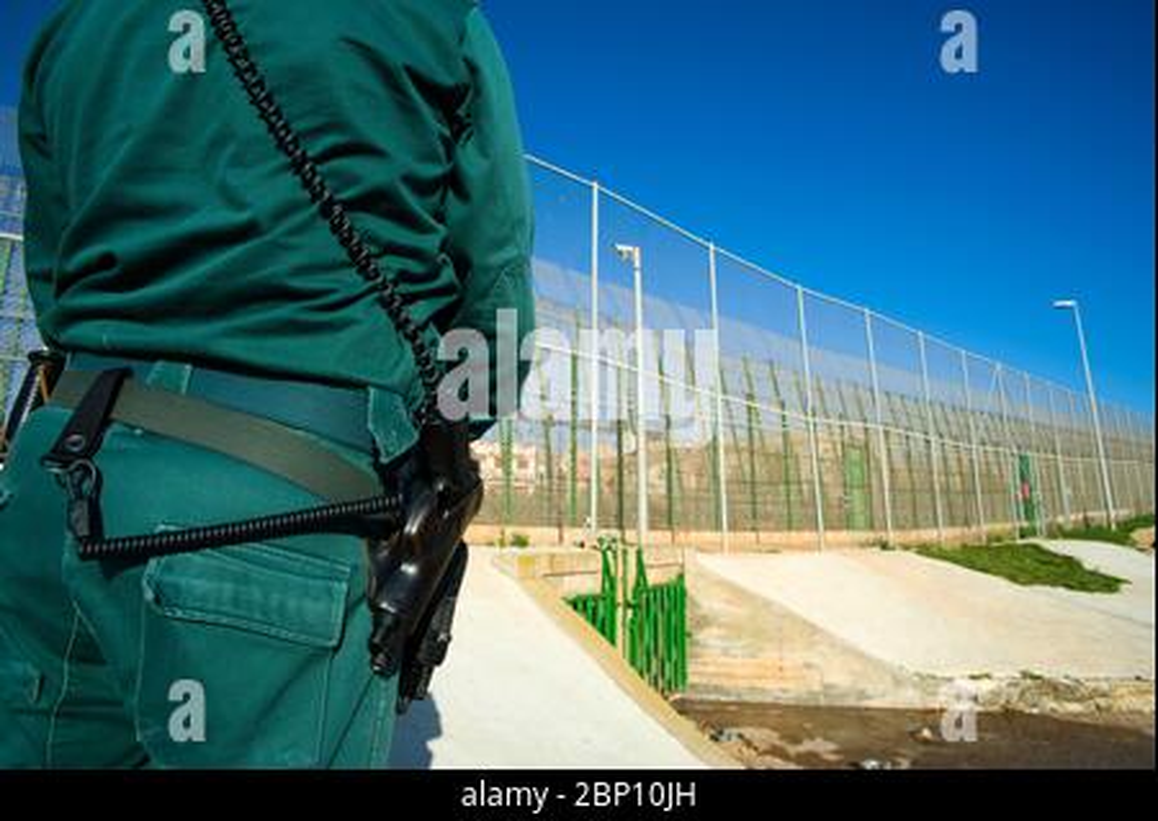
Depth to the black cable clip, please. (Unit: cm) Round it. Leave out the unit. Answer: 100
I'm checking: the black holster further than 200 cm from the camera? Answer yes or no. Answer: No.
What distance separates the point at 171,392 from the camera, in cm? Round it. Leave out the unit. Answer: 102
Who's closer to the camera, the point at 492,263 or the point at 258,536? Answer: point at 258,536
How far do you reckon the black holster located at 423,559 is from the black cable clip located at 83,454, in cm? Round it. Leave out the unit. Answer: 32
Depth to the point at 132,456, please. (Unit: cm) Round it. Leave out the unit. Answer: 101
